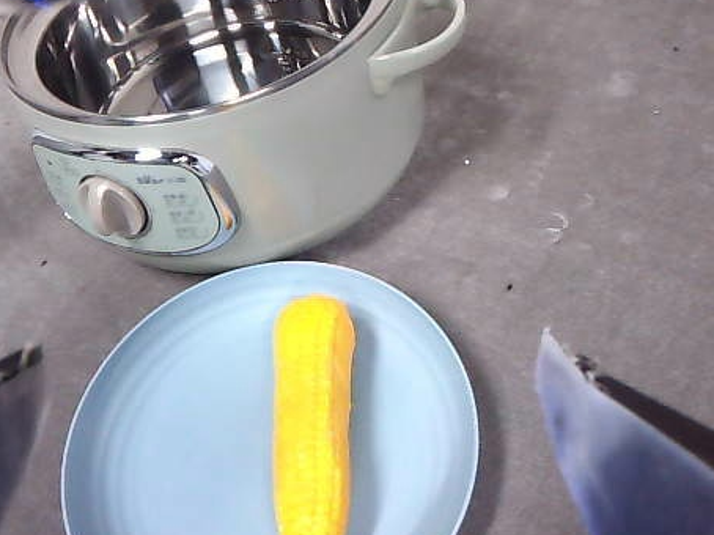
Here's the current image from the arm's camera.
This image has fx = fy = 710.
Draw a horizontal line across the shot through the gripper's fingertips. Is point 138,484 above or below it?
below
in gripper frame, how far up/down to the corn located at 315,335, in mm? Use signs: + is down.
105
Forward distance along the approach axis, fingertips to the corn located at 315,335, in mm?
192
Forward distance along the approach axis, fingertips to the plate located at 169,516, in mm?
148
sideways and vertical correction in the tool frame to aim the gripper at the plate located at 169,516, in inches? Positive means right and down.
(-2.4, 6.9)
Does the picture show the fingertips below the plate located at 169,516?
no
